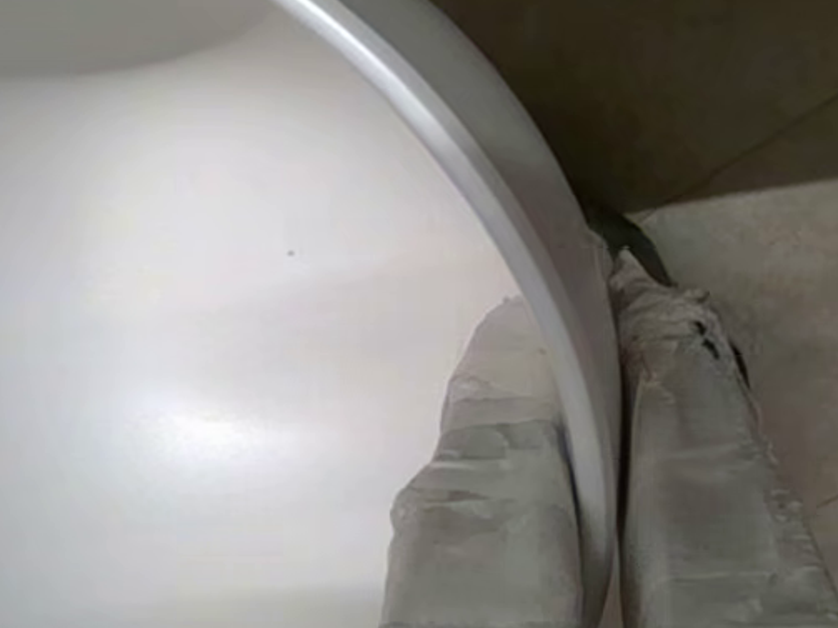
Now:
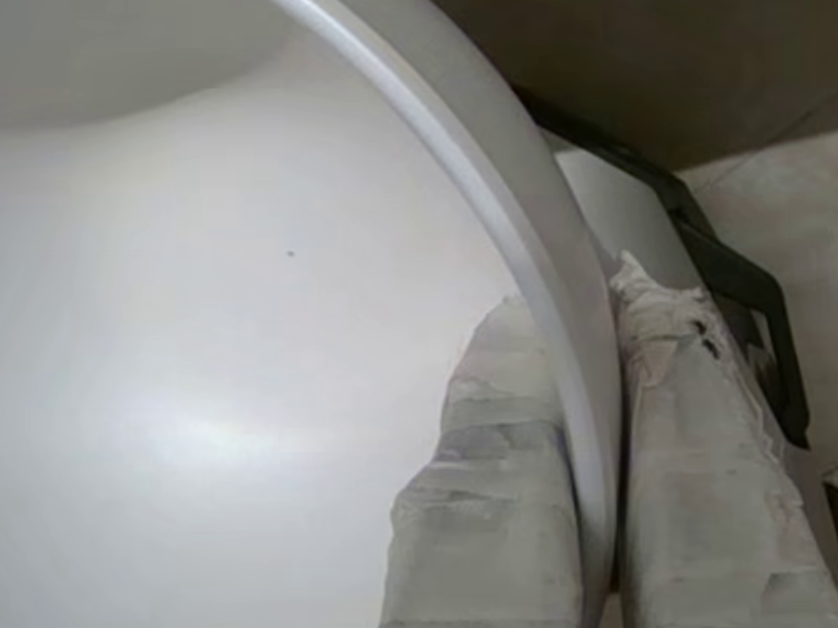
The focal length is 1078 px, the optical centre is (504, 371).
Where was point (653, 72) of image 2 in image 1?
[547, 112]
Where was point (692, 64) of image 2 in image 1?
[589, 106]
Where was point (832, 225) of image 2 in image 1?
[732, 294]
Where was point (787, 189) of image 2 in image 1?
[685, 251]
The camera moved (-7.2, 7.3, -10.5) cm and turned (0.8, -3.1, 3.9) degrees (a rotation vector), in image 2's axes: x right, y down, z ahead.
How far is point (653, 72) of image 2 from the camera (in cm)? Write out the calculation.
In image 1: (547, 112)
Lens distortion: small
Without the rotation = (547, 112) rotated by (-0.8, 3.1, -3.9) degrees = (588, 123)
Shift in x = 588 - 653 = -65 px
Pixels from centre = 588 - 504 = 84 px
Depth = (focal length * move right - pixels from centre * move ahead) / shift = (1078 * (-7.2) - 84 * (-10.5)) / (-65) = (-7761.6 - (-882)) / (-65) = -6879.6 / (-65) = 105.8 cm
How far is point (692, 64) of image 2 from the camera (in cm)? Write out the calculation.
In image 1: (589, 106)
Lens distortion: small
Without the rotation = (589, 106) rotated by (-0.8, 3.1, -3.9) degrees = (630, 113)
Shift in x = 630 - 692 = -62 px
Pixels from centre = 630 - 504 = 126 px
Depth = (focal length * move right - pixels from centre * move ahead) / shift = (1078 * (-7.2) - 126 * (-10.5)) / (-62) = (-7761.6 - (-1323)) / (-62) = -6438.6 / (-62) = 103.8 cm
